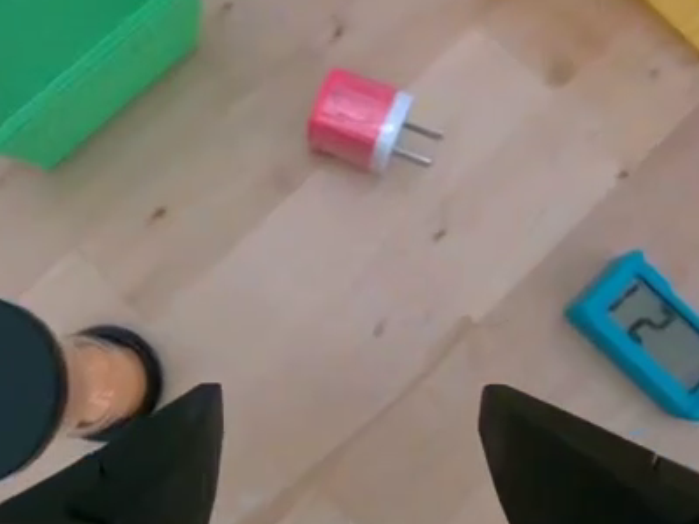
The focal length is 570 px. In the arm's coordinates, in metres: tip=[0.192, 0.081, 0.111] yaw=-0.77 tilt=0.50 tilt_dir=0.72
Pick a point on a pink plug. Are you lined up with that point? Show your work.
Pink plug: pixel (357, 121)
Where the gripper would land: (312, 399)
Offset right in the image ≈ 0.016 m
Offset up in the image ≈ 0.105 m
Image right, in the arm's axes = (cos(yaw), sin(yaw)) = (cos(-0.77), sin(-0.77)) = (0.718, -0.696)
Image up, in the arm's axes = (-sin(yaw), cos(yaw)) = (0.696, 0.718)
Move = offset right × image right + offset up × image up = 0.016 × (0.718, -0.696) + 0.105 × (0.696, 0.718) = (0.085, 0.064) m
Goal = tip + move = (0.192, 0.081) + (0.085, 0.064) = (0.277, 0.145) m
Distance to move = √(0.085² + 0.064²) = 0.106 m
Lined up (within 0.02 m)? 0.106 ≥ 0.02, so no
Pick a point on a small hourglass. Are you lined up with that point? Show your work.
Small hourglass: pixel (14, 385)
Where the gripper would land: (312, 399)
Offset right in the image ≈ -0.076 m
Offset up in the image ≈ 0.003 m
Image right, in the arm's axes = (cos(yaw), sin(yaw)) = (cos(-0.77), sin(-0.77)) = (0.718, -0.696)
Image up, in the arm's axes = (-sin(yaw), cos(yaw)) = (0.696, 0.718)
Move = offset right × image right + offset up × image up = -0.076 × (0.718, -0.696) + 0.003 × (0.696, 0.718) = (-0.052, 0.055) m
Goal = tip + move = (0.192, 0.081) + (-0.052, 0.055) = (0.140, 0.136) m
Distance to move = √((-0.052)² + 0.055²) = 0.076 m
Lined up (within 0.02 m)? 0.076 ≥ 0.02, so no
